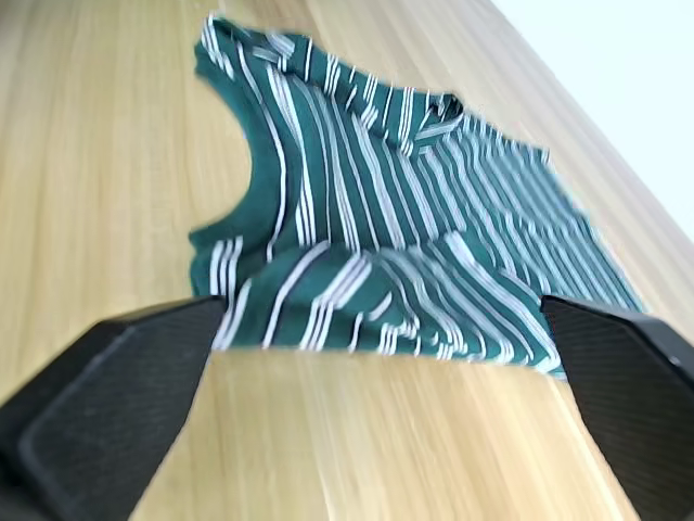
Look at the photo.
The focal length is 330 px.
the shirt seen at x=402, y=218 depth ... 24.3 centimetres
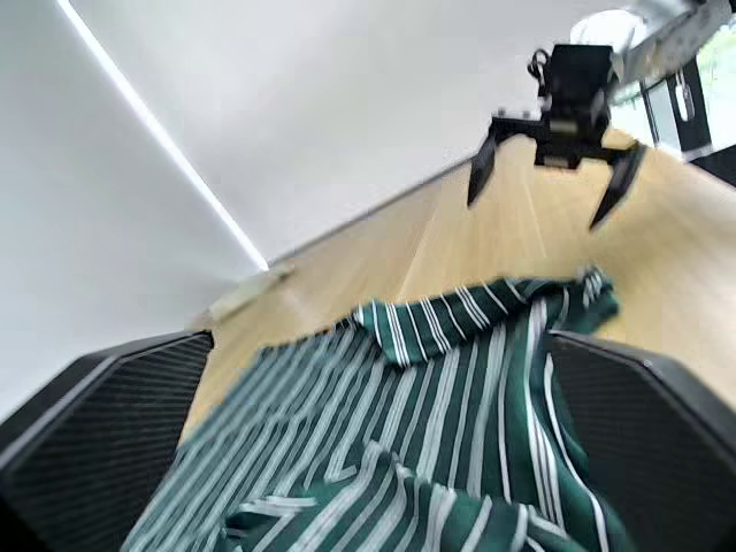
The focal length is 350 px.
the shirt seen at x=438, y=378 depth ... 27.1 centimetres
